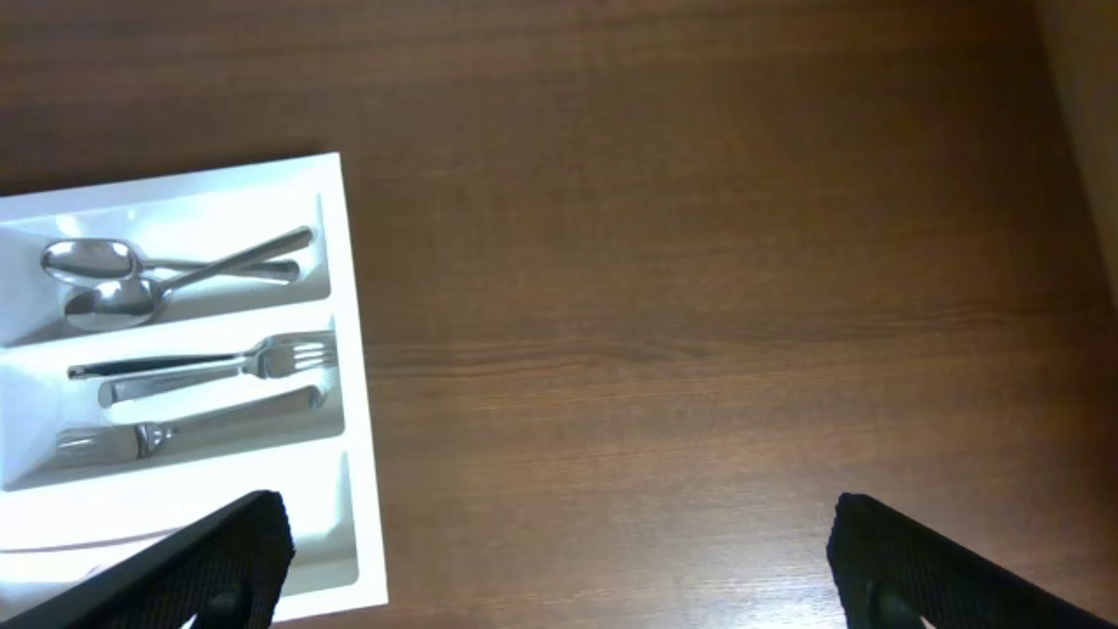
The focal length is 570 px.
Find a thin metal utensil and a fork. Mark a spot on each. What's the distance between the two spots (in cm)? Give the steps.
Thin metal utensil: pixel (102, 444), depth: about 43.9 cm
Fork: pixel (276, 359), depth: about 45.2 cm
Gap across the image: about 14.8 cm
Depth gap = 45.2 - 43.9 = 1.3 cm
Straight-line distance = sqrt(gap across the image^2 + depth gap^2) = sqrt(14.8^2 + 1.3^2) = 14.9 cm
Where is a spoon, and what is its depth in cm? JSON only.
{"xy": [117, 304], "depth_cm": 44.5}
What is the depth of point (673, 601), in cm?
44.1
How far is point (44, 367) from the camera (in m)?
0.436
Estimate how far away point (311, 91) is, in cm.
50.6
